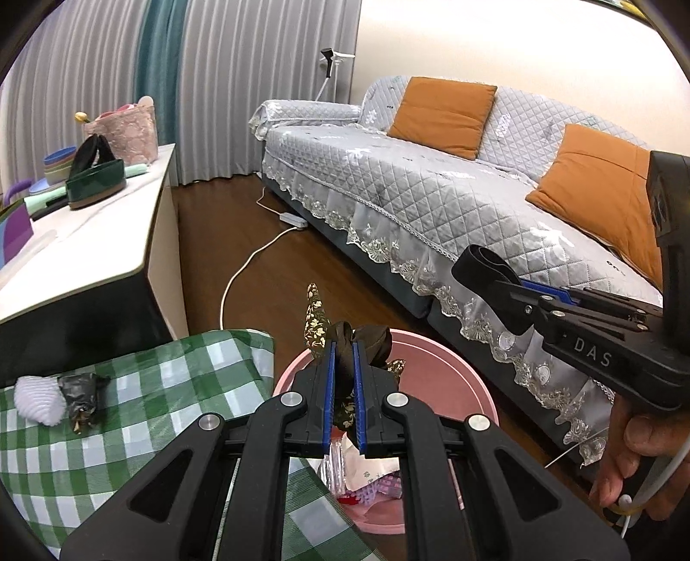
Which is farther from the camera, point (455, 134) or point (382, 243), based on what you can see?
point (455, 134)

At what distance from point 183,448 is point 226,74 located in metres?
2.15

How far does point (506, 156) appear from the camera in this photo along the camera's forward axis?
2.898 feet

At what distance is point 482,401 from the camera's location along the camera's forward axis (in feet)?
0.87

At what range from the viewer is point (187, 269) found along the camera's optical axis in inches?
33.54

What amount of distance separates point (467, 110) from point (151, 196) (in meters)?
1.20

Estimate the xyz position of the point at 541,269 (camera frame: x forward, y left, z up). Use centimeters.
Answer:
(36.2, -33.6, 2.1)

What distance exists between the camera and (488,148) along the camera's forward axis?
0.94 meters

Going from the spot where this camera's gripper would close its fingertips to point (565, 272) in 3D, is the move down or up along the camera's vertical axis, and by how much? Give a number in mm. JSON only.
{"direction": "up", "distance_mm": 50}

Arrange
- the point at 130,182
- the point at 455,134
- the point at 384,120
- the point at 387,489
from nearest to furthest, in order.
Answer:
the point at 387,489
the point at 130,182
the point at 455,134
the point at 384,120

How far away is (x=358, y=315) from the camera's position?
76.4 cm

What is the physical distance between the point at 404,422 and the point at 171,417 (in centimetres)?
21.5

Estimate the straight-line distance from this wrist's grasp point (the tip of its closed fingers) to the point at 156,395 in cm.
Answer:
19.9

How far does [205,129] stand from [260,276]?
4.831 ft

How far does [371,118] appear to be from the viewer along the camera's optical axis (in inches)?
58.57

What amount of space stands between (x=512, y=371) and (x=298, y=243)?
88.7 centimetres

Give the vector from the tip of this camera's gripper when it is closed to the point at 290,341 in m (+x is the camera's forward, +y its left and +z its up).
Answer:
(0.530, 0.139, -0.119)

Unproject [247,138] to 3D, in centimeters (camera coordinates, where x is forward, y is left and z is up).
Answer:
(173.2, 75.3, 110.0)

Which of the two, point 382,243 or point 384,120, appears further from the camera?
point 384,120

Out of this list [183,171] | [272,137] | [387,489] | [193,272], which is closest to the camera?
[387,489]

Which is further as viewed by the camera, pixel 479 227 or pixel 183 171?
pixel 183 171

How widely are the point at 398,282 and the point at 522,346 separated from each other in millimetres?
372

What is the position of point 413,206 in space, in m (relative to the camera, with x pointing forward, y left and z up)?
(0.587, -0.158, 0.173)

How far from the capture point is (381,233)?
2.303 ft

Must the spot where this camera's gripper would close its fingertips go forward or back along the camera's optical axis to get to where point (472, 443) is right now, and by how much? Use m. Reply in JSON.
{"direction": "back", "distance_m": 0.076}

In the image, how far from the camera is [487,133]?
0.93 meters

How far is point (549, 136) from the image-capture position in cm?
71.1
